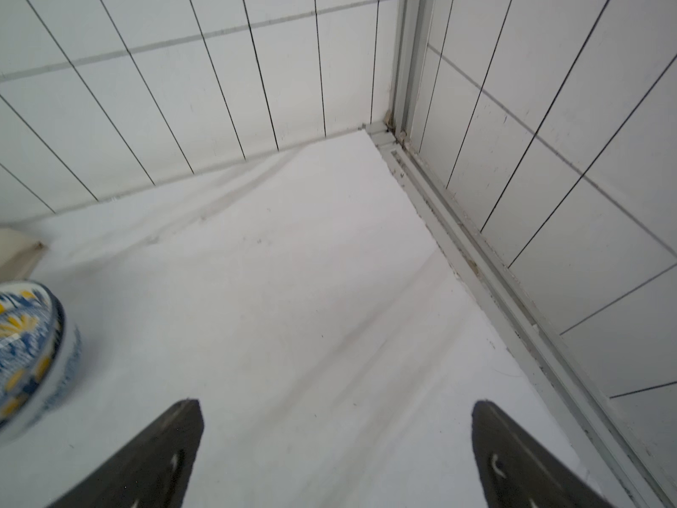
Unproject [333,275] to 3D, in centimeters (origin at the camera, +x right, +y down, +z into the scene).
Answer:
(-0.6, 2.0, 28.7)

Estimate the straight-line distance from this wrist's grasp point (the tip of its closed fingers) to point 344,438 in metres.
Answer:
0.142

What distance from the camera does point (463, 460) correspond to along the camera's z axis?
0.658 feet

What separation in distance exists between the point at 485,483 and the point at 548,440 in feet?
0.556

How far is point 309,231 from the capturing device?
0.322 metres

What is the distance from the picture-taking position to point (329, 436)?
21.5 centimetres

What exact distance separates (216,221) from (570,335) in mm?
394

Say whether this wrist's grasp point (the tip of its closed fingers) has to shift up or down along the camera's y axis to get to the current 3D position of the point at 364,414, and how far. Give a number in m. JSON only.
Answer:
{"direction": "down", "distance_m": 0.065}

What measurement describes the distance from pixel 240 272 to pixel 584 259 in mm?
324

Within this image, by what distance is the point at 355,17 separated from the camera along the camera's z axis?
0.333 m

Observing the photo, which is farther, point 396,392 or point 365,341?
point 365,341

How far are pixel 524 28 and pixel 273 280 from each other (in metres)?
0.310

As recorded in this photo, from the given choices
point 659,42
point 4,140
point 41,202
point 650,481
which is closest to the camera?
point 659,42

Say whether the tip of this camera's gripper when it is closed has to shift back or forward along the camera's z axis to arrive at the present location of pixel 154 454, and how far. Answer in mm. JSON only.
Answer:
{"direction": "back", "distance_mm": 24}

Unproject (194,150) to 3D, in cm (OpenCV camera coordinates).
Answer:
(-19.8, -13.2, 39.0)

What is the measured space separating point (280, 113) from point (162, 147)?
6.35 inches

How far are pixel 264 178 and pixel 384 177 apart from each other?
0.157 m

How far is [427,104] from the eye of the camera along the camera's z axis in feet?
1.309

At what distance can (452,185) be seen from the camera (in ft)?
1.298

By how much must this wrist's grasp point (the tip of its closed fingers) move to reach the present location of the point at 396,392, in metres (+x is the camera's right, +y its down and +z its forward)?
(0.046, 0.052, 0.133)

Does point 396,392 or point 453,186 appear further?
point 453,186

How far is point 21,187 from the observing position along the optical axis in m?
0.352

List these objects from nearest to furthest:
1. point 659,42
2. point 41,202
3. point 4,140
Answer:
1. point 659,42
2. point 4,140
3. point 41,202

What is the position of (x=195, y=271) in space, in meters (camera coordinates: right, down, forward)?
(-0.152, 0.018, 0.302)

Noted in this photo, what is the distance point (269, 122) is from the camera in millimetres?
402

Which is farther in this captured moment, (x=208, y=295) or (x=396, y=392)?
(x=208, y=295)

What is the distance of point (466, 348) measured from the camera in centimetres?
24.2
